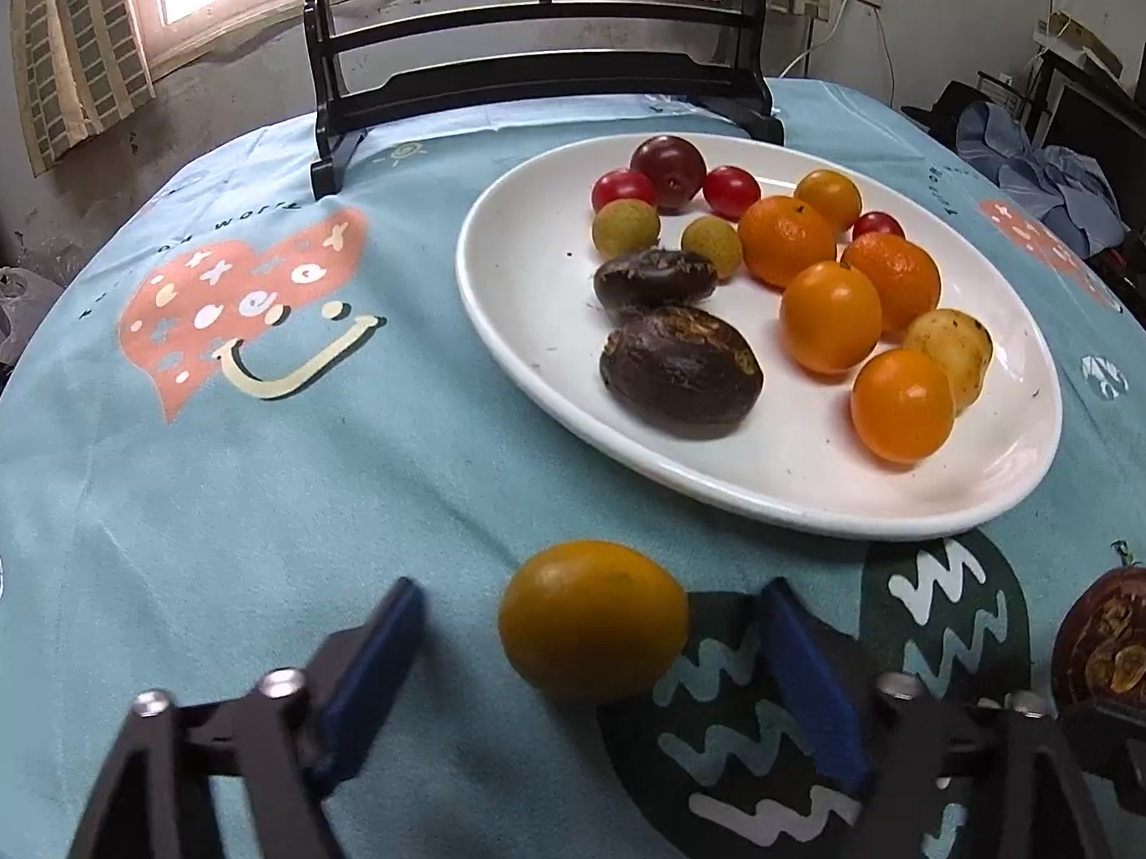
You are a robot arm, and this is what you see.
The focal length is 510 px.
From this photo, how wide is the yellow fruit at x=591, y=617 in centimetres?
Maybe 4.0cm.
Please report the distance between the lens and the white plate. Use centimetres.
14.5cm.
